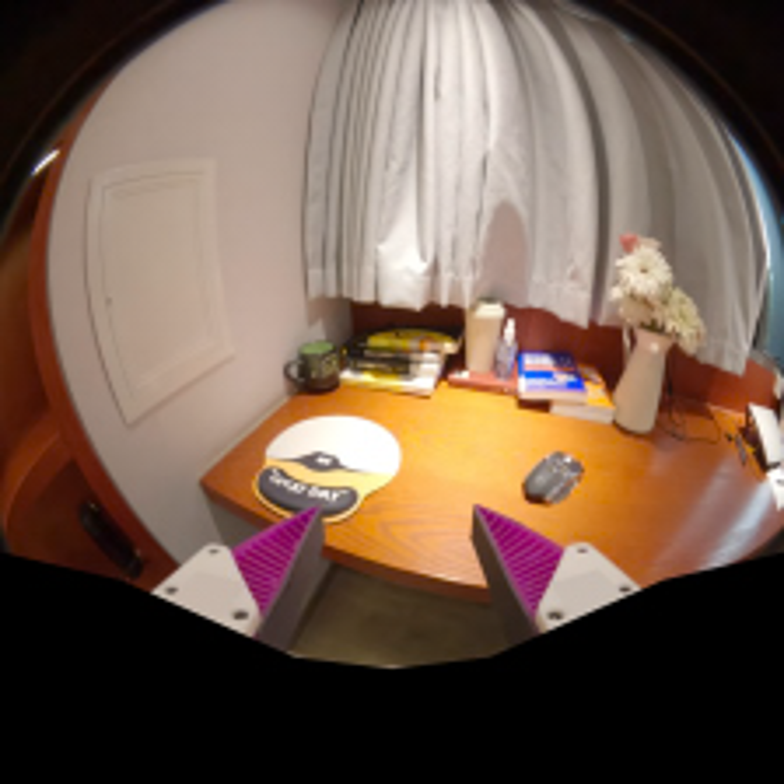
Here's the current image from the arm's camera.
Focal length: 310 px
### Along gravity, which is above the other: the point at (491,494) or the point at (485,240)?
The point at (485,240).

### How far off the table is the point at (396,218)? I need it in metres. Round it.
Approximately 0.37 metres.

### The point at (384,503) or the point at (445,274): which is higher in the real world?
The point at (445,274).

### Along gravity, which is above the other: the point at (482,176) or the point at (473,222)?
The point at (482,176).

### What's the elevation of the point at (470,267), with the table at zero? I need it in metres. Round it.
Approximately 0.27 metres.

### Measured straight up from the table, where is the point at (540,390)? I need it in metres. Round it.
Approximately 0.05 metres.

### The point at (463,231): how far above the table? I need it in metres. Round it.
Approximately 0.34 metres.

